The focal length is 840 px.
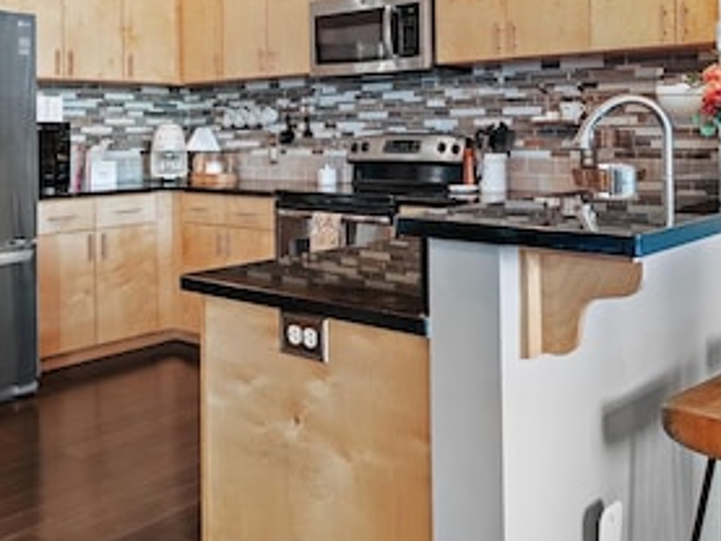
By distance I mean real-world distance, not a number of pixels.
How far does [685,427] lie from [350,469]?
57 centimetres

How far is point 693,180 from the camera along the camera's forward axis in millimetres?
2309

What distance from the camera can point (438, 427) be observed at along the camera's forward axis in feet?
4.53

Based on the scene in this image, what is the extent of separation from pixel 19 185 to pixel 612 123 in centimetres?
270

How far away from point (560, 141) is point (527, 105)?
252 millimetres

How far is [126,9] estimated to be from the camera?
186 inches

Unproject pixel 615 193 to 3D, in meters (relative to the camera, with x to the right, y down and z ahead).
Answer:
(0.57, -0.18, 1.88)

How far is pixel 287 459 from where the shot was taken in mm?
1602

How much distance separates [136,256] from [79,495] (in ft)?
6.49

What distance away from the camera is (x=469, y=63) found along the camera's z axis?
381cm

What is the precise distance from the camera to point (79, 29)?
4.51 meters

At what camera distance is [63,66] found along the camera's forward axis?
4.47 meters

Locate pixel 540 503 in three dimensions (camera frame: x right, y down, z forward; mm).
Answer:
(295, 375, 1441)

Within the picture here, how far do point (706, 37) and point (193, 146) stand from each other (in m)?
3.17

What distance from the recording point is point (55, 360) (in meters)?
4.39

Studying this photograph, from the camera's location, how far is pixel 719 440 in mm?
1384

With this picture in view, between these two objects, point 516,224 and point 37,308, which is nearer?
point 516,224

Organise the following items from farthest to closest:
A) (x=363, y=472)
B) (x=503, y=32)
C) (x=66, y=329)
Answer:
(x=66, y=329) > (x=503, y=32) > (x=363, y=472)

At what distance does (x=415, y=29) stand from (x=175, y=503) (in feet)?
7.67

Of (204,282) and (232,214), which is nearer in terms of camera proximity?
(204,282)

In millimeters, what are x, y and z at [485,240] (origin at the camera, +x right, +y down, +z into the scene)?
(188, -49, 1270)

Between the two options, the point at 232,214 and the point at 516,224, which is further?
the point at 232,214

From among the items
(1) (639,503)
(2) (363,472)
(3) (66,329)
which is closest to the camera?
(2) (363,472)
